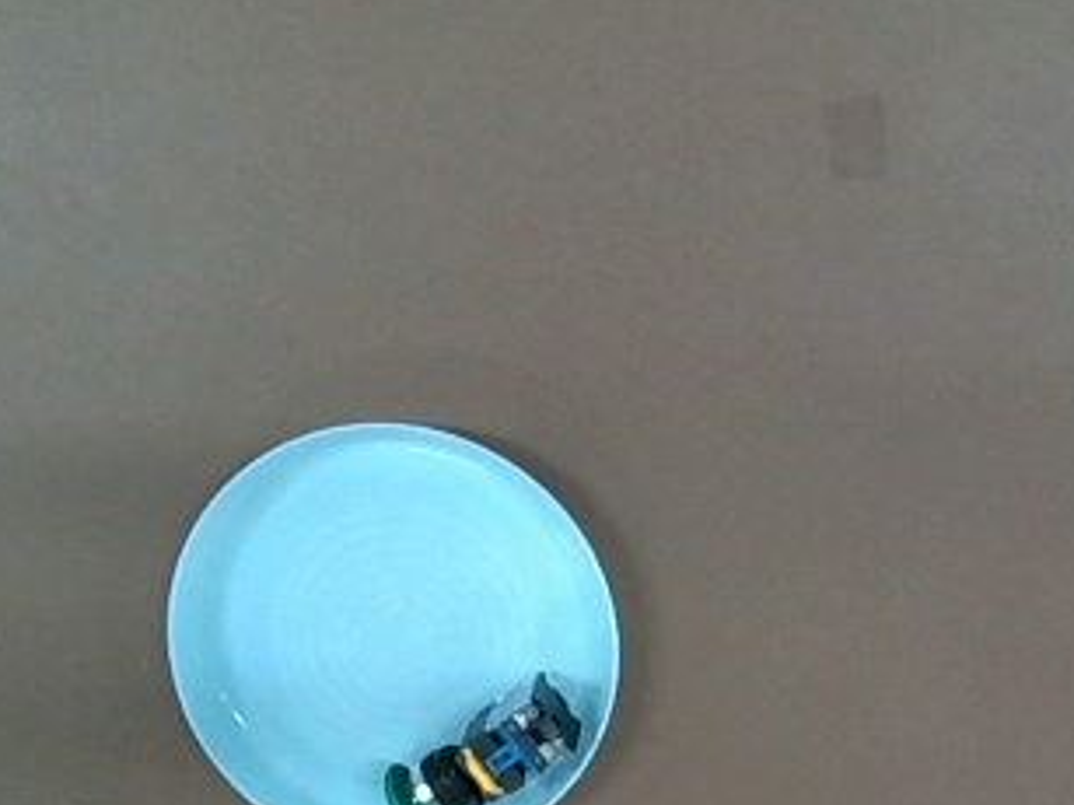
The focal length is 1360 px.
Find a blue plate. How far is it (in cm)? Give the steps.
Pixel: (306, 596)
Edge pixels: (169, 642), (620, 642)
Apparent size = 620 − 169 = 451 px
True size ≈ 18.6 cm
Distance from the camera = focal length × true size ÷ apparent size = 1360 × 18.6 ÷ 451 = 56.1 cm
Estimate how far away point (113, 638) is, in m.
0.573
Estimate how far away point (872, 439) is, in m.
0.546
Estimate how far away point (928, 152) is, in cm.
52.0
